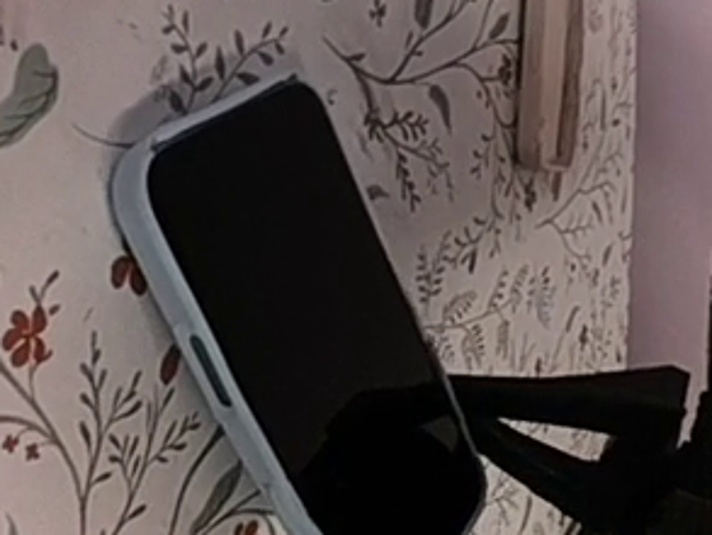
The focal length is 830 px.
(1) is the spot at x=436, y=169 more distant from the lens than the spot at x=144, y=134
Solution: yes
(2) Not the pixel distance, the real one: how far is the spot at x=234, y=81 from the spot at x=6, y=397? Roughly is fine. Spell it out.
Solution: one hundred two millimetres
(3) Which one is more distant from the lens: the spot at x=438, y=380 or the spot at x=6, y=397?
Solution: the spot at x=438, y=380
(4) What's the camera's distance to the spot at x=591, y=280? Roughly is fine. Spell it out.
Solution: five hundred fifty-eight millimetres
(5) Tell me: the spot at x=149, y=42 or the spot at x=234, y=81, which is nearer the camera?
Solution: the spot at x=149, y=42
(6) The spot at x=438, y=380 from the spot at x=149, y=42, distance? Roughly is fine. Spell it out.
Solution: one hundred thirty-five millimetres
